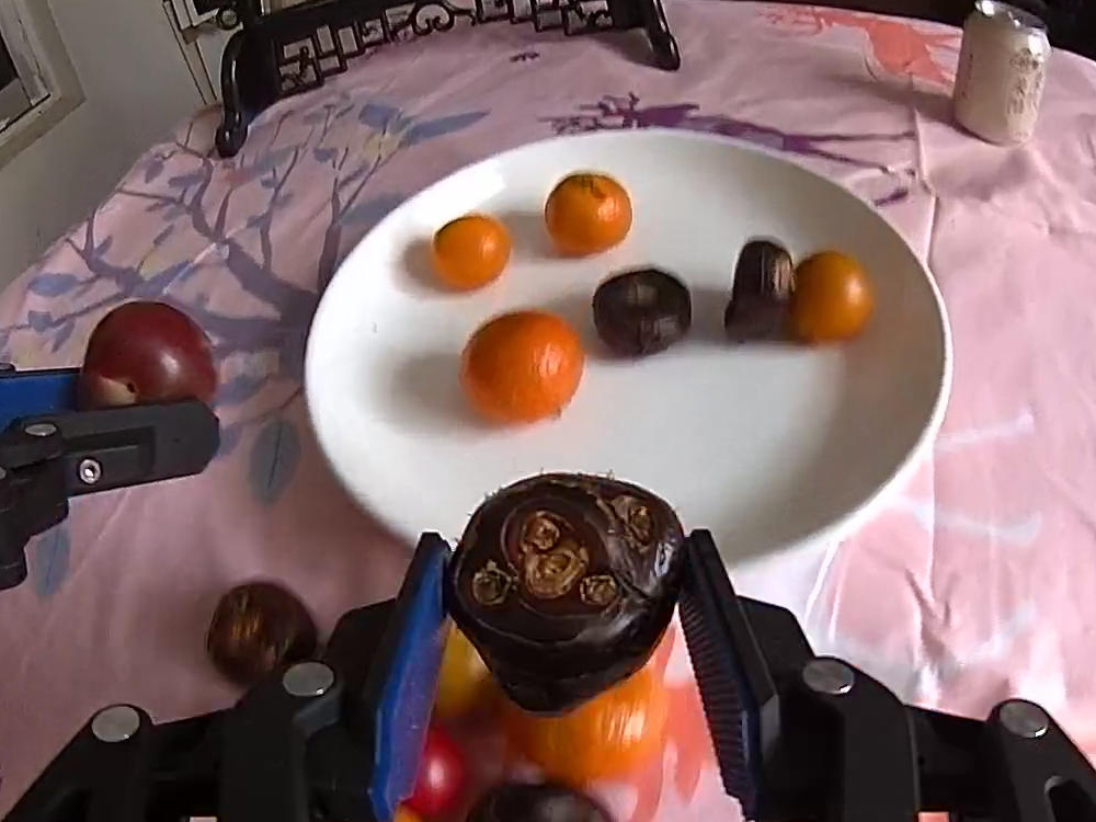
Prompt: The white plate at x=772, y=443 and the small orange at x=522, y=364: distance (inches)?
Response: 3.7 inches

Prompt: Ignore everything else; how wide is the small orange at x=522, y=364 (inches)?
Response: 1.7 inches

